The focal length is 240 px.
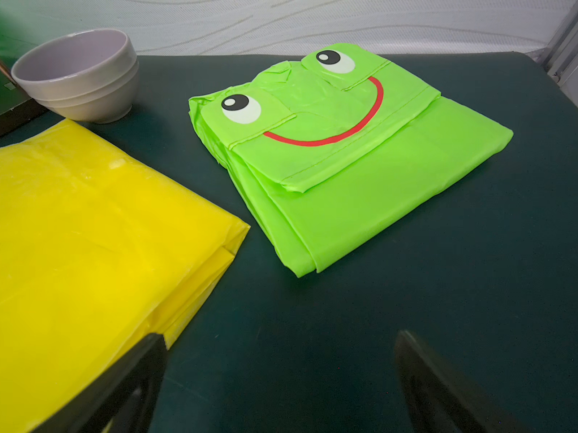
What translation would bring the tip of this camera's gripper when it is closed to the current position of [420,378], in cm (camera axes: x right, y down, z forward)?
(4.8, -0.2, -1.5)

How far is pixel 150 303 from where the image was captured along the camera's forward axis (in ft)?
0.477

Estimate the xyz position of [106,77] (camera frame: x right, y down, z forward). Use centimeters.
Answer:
(-18.6, -13.2, 23.1)

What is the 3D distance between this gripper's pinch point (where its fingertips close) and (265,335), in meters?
0.064

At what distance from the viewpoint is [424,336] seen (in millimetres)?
158

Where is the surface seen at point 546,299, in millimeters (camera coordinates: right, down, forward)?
(168, 51, 173)

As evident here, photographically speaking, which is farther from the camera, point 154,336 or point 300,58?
point 300,58

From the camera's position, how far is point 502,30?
0.345m

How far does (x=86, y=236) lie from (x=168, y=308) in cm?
8.8

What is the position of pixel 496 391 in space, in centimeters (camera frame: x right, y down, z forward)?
(11.3, 9.0, 14.4)

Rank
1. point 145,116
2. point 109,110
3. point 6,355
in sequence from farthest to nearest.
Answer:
point 145,116 → point 109,110 → point 6,355

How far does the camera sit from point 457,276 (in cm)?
18.1

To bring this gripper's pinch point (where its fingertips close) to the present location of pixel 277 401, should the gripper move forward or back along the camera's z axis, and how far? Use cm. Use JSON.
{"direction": "forward", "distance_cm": 4.1}

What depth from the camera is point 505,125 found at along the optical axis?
276mm

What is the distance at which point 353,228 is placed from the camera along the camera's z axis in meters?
0.185

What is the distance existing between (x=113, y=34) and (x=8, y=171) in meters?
0.190

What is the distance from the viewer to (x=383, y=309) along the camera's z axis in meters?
0.167

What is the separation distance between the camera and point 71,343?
0.133 metres

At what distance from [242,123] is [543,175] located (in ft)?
0.904

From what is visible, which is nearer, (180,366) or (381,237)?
(180,366)

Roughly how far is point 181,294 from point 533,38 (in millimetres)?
519

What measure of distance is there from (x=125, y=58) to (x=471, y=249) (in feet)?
1.177

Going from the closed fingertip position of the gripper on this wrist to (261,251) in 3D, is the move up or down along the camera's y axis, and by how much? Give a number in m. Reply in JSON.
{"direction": "up", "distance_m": 0.024}

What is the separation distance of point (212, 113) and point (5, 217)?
0.188 metres

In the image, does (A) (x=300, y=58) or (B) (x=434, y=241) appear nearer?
(B) (x=434, y=241)

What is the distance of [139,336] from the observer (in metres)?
0.139

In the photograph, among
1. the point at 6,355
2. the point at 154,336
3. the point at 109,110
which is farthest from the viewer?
the point at 109,110
